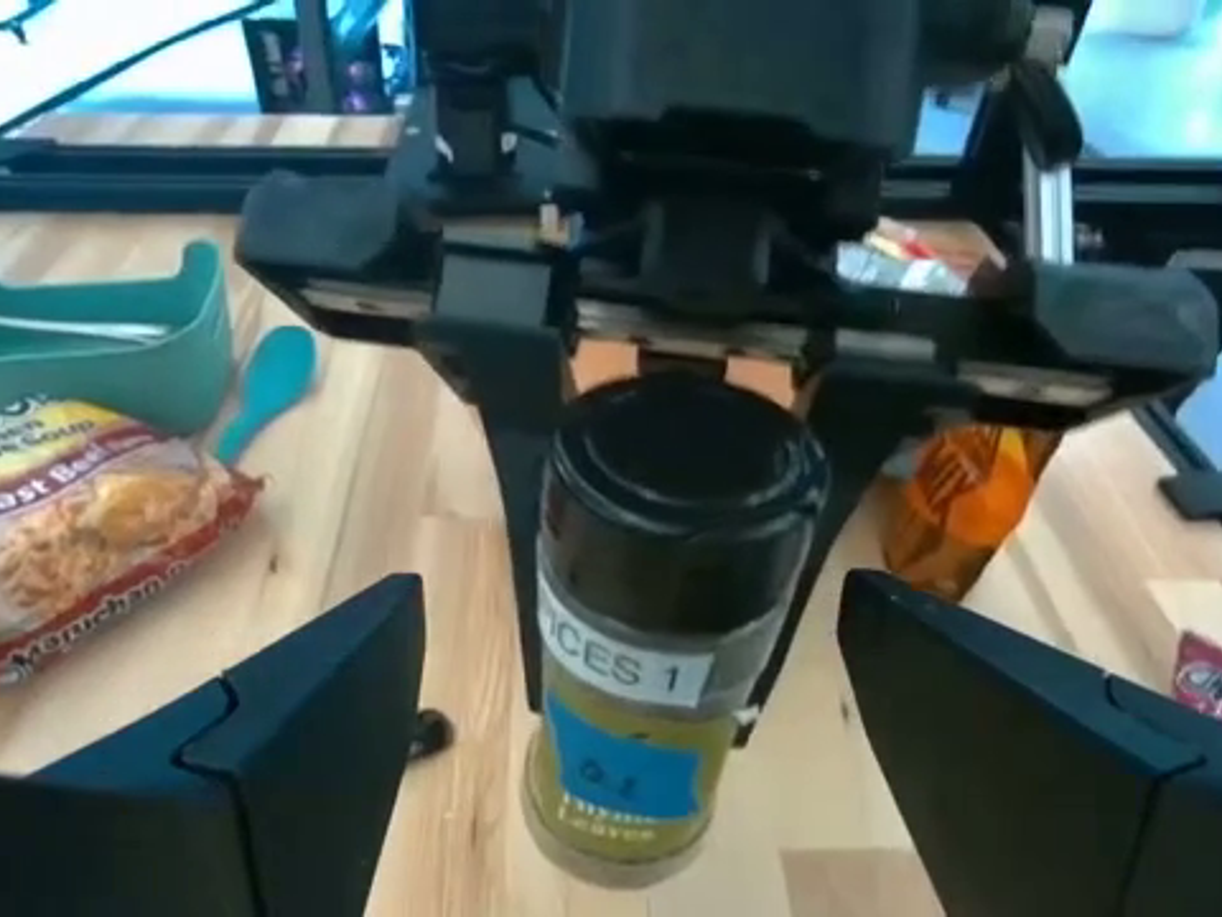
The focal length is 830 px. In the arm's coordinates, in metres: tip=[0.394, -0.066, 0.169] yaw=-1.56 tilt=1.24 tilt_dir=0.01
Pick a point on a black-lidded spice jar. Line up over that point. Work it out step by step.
Black-lidded spice jar: pixel (670, 625)
Spot straight below the gripper: (625, 846)
Error right in the picture ≈ 0.004 m
Error up in the picture ≈ 0.007 m
Picture right, in the arm's axes = (cos(yaw), sin(yaw)) = (cos(-1.56), sin(-1.56)) = (0.011, -1.000)
Picture up, in the arm's axes = (-sin(yaw), cos(yaw)) = (1.000, 0.011)
Move = error right × picture right + error up × picture up = 0.004 × (0.011, -1.000) + 0.007 × (1.000, 0.011) = (0.007, -0.004) m
Target = tip + move = (0.394, -0.066) + (0.007, -0.004) = (0.401, -0.070) m
Length of the move = √(0.007² + (-0.004)²) = 0.008 m
Lined up already (within 0.02 m)? 0.008 < 0.02, so yes
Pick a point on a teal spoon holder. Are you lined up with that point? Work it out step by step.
Teal spoon holder: pixel (70, 306)
Spot straight below the gripper: (625, 846)
Error right in the picture ≈ -0.276 m
Error up in the picture ≈ 0.315 m
Picture right, in the arm's axes = (cos(yaw), sin(yaw)) = (cos(-1.56), sin(-1.56)) = (0.011, -1.000)
Picture up, in the arm's axes = (-sin(yaw), cos(yaw)) = (1.000, 0.011)
Move = error right × picture right + error up × picture up = -0.276 × (0.011, -1.000) + 0.315 × (1.000, 0.011) = (0.312, 0.279) m
Target = tip + move = (0.394, -0.066) + (0.312, 0.279) = (0.706, 0.213) m
Length of the move = √(0.312² + 0.279²) = 0.419 m
Lined up (within 0.02 m)? 0.419 ≥ 0.02, so no
